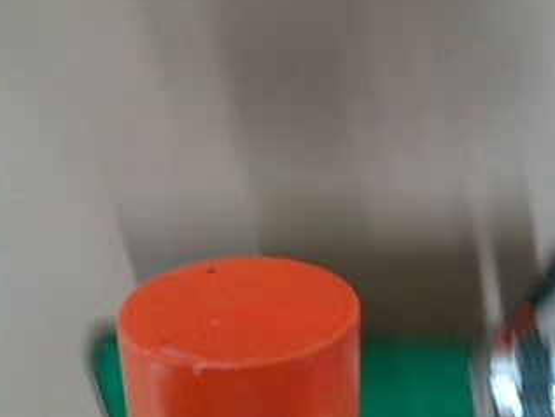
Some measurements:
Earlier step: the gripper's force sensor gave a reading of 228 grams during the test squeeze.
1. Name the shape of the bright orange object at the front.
A cylinder
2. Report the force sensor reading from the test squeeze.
The force sensor read 228 grams during the test squeeze.
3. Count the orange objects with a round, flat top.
One
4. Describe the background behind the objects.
A blurry, plain grey-beige surface
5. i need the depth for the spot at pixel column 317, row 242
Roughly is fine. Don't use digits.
Twenty-nine centimetres
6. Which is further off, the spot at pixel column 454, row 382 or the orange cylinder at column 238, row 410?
The spot at pixel column 454, row 382
